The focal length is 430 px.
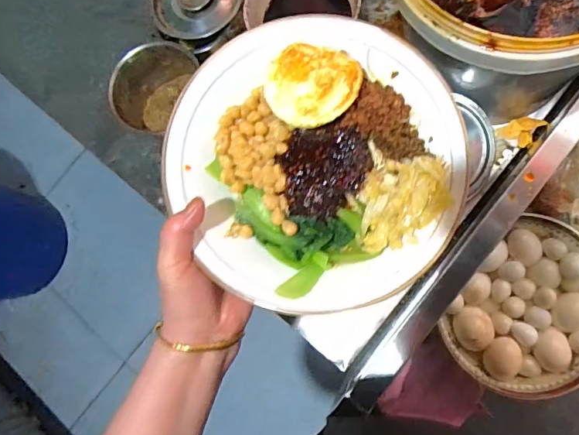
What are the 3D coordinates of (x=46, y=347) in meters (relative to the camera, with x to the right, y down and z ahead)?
(-0.753, 0.411, 1.480)

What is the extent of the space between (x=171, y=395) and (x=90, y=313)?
4.458 ft

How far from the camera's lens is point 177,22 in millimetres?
559

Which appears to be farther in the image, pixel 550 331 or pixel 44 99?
pixel 44 99

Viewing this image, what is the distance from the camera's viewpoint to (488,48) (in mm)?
329

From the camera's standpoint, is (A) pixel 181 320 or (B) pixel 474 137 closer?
(A) pixel 181 320

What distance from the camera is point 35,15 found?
0.609 m

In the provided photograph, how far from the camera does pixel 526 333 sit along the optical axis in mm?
482

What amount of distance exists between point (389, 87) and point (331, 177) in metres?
0.092

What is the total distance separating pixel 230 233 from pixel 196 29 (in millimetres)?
332

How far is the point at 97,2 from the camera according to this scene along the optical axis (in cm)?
63.0

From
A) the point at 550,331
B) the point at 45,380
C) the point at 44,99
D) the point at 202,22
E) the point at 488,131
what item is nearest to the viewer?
the point at 488,131

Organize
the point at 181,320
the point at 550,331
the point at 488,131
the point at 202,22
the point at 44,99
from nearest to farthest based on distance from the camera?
the point at 181,320 → the point at 488,131 → the point at 550,331 → the point at 202,22 → the point at 44,99

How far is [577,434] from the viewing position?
0.510 metres

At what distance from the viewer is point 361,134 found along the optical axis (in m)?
0.325

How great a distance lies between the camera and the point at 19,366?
1446 mm

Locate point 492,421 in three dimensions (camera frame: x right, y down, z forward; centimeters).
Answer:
(26.3, 26.4, 53.0)

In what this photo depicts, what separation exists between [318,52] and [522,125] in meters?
0.282

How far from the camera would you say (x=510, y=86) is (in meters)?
0.443

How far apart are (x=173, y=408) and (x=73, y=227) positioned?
1.336 metres

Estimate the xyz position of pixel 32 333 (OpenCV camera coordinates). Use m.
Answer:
(-0.797, 0.364, 1.482)

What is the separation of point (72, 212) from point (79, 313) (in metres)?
0.333

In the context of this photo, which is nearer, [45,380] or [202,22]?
[202,22]
